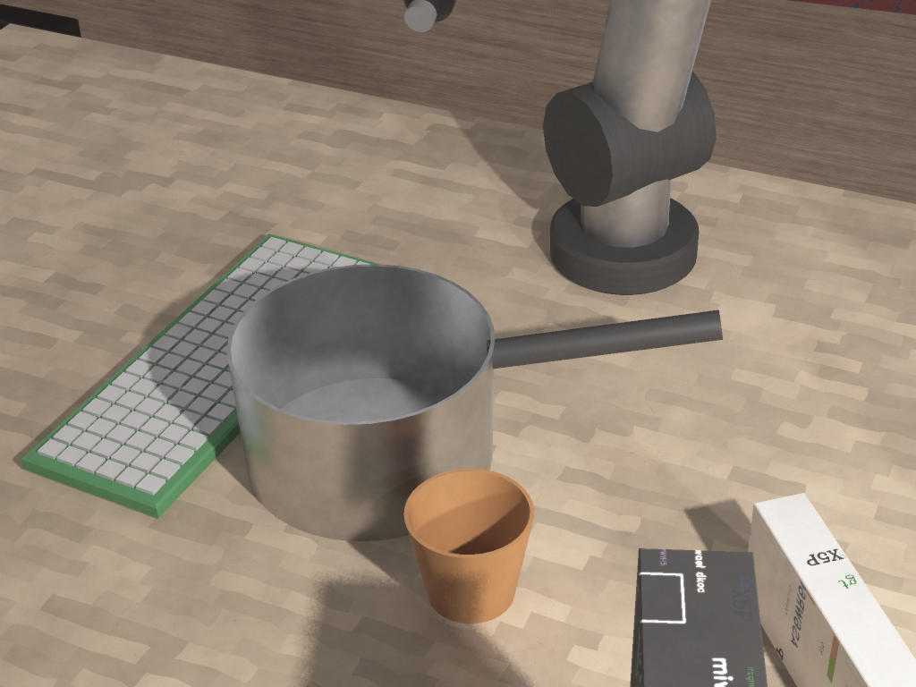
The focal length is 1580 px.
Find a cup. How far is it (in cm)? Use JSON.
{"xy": [470, 528], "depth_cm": 113.6}
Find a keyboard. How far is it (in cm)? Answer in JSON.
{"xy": [171, 394], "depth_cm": 129.0}
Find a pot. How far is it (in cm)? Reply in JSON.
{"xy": [383, 371], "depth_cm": 131.7}
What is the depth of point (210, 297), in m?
1.399
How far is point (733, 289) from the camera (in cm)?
142.0
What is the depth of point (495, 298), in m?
1.417
